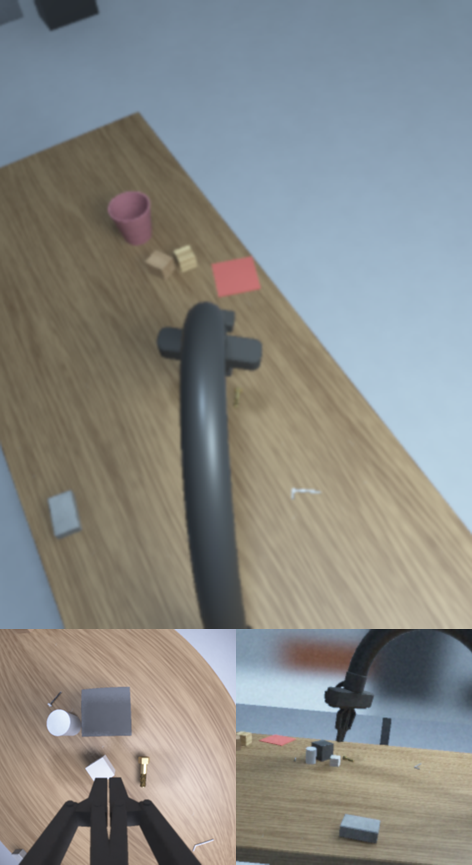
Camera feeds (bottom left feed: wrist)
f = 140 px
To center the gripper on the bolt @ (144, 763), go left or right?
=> Pretty sure it's right.
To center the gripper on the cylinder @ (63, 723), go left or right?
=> Pretty sure it's left.
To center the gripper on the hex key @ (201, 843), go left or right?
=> Pretty sure it's right.
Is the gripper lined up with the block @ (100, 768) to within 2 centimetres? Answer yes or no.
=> yes
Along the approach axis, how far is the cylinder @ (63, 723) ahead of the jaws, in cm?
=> 3.7 centimetres forward.
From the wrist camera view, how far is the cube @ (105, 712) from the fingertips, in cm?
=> Approximately 6.3 centimetres.
